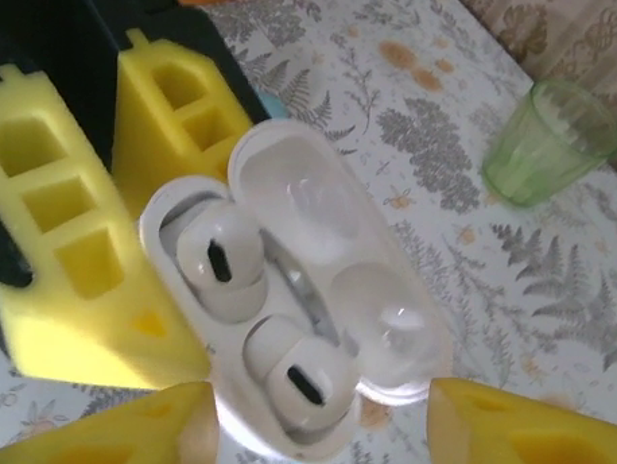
### What's the depth to the surface at 214,177 in millimeters?
108 mm

### So which is further, the surface at 244,366 or the surface at 586,26?
The surface at 586,26

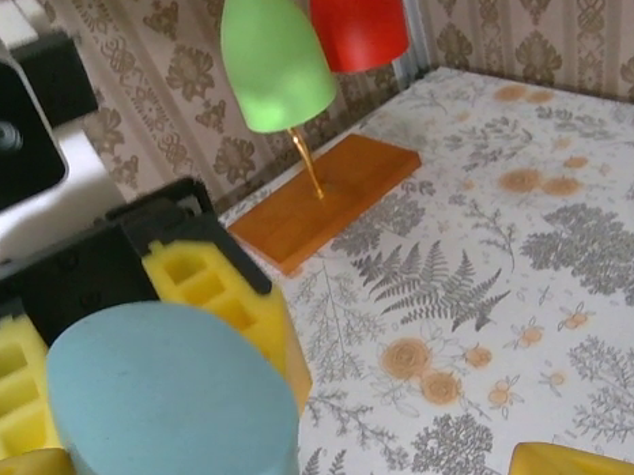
### What's the depth to the surface at 237,436 in millimeters?
90 mm

### So which is further, the surface at 414,198 or the surface at 464,361?
The surface at 414,198

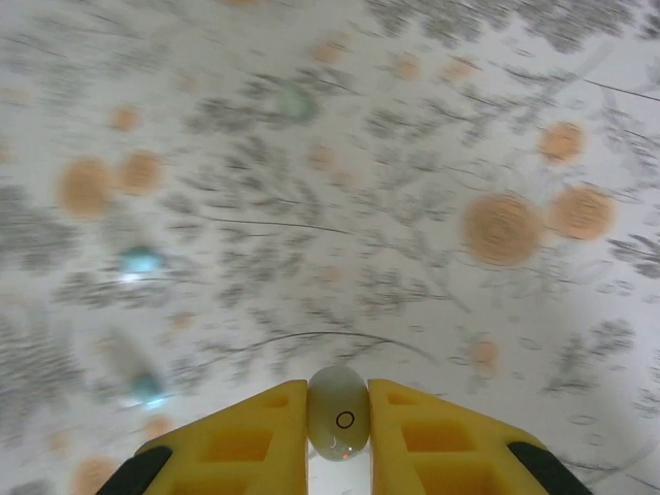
### What's the depth to the surface at 612,210 in millimeters?
204 mm

### So which is further, the surface at 232,427 or the surface at 216,301?
The surface at 216,301

